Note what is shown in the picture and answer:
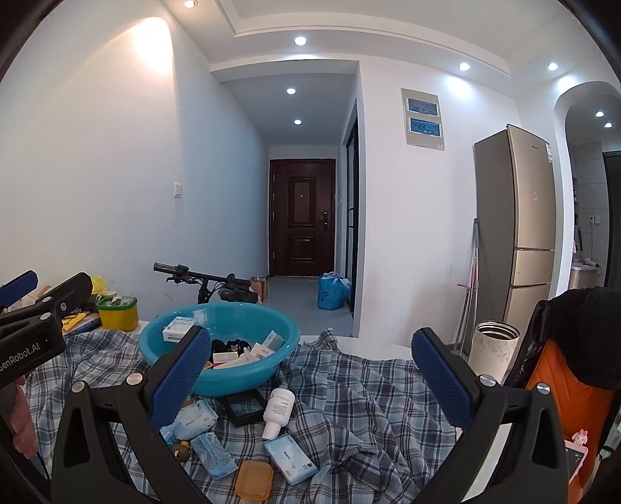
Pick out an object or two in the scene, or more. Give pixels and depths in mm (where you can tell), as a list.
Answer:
- tumbler (491, 348): 255 mm
- cloth (349, 391): 368 mm
- small bottle (278, 407): 305 mm
- tissue pack (290, 459): 227 mm
- flat square case (244, 405): 348 mm
- lidded box (254, 480)

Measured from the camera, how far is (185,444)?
0.23 m

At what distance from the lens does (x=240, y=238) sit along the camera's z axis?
280.6 centimetres

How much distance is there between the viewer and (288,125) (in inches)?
120.48

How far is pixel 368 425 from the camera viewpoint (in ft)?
0.98

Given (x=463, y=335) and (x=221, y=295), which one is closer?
(x=221, y=295)

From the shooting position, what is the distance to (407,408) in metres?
0.34

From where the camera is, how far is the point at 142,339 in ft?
1.21

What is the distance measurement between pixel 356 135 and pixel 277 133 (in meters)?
1.61

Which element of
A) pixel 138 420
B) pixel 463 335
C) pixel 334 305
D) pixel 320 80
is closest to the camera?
pixel 138 420

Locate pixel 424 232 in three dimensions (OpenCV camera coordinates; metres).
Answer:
(0.831, -0.192, 1.588)

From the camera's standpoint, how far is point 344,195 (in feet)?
11.35

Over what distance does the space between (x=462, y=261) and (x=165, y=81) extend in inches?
95.98

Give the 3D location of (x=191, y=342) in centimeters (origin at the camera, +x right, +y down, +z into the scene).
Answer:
(-4.8, 3.4, 8.5)

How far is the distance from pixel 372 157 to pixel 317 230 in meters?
2.79

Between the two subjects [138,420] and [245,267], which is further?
[245,267]

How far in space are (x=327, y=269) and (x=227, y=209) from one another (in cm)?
247.8

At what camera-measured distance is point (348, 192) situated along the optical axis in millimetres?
3117
